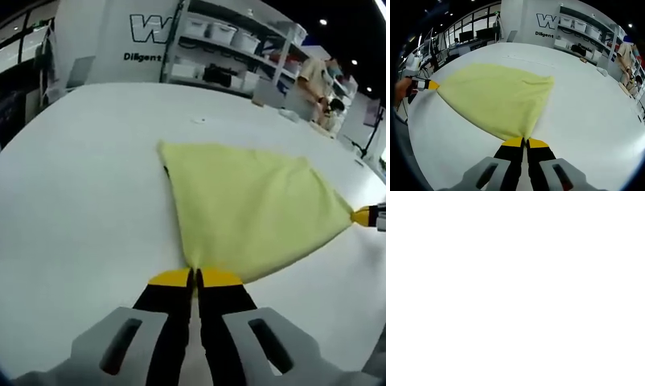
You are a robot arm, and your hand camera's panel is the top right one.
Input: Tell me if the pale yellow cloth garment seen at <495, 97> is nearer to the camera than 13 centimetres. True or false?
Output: False
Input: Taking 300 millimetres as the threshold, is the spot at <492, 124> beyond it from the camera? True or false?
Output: False
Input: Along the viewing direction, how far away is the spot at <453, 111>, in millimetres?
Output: About 143 millimetres
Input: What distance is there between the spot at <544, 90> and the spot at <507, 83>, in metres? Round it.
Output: About 0.09 metres
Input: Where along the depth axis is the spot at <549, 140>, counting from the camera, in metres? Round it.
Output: About 0.12 metres
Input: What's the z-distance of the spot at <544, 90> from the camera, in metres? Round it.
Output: About 0.20 metres
